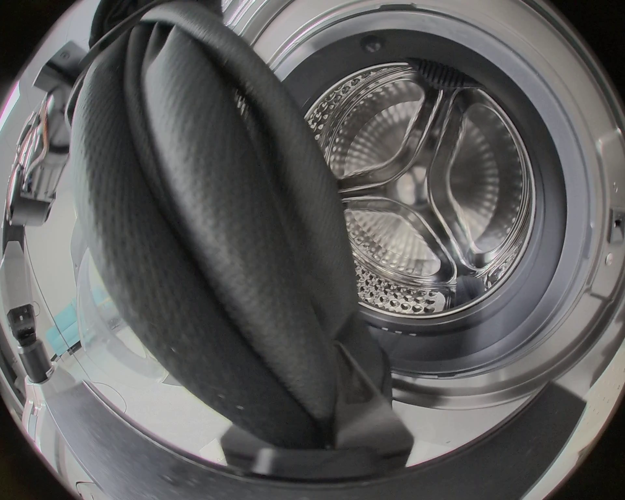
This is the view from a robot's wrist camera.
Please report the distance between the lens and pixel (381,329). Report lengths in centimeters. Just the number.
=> 22.3
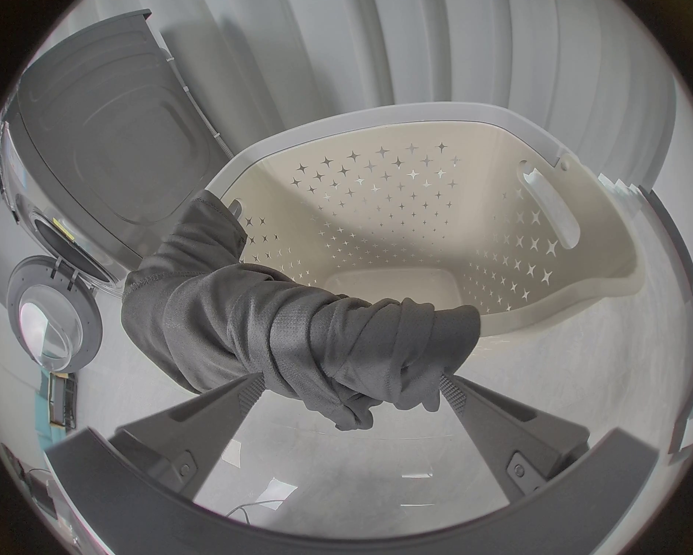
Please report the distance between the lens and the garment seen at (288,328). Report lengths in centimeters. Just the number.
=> 10.3
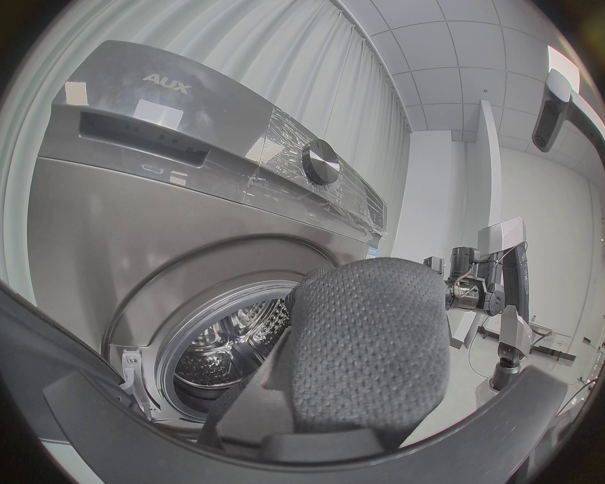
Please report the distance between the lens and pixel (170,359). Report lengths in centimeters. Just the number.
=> 13.0
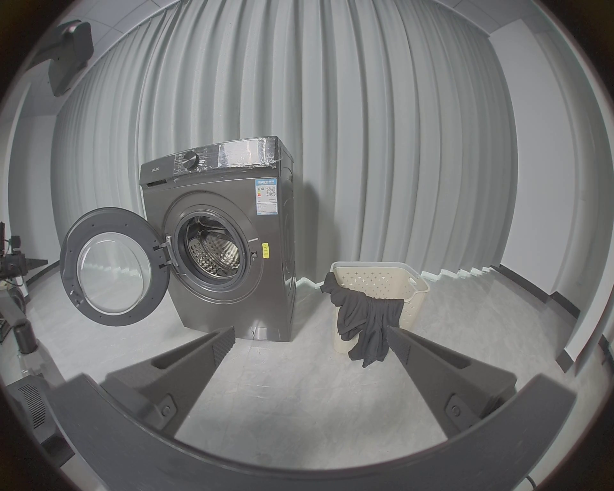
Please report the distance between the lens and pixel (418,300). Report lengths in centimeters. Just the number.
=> 53.4
